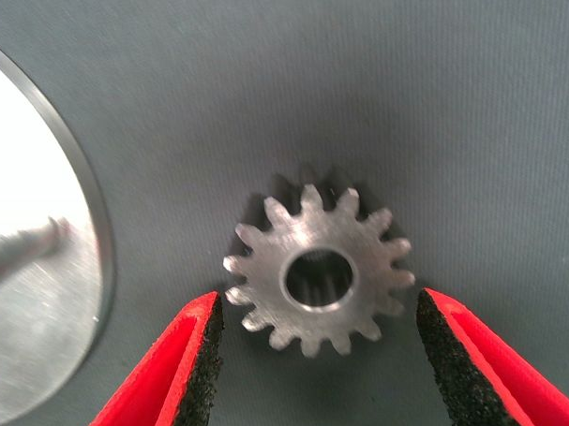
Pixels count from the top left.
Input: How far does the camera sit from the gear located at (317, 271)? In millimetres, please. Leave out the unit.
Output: 84
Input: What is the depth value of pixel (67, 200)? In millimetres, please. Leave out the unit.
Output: 90
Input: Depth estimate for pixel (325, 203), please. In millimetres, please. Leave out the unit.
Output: 91
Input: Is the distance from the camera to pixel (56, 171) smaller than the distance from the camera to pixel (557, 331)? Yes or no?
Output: Yes
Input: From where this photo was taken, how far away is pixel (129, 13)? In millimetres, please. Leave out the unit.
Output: 83
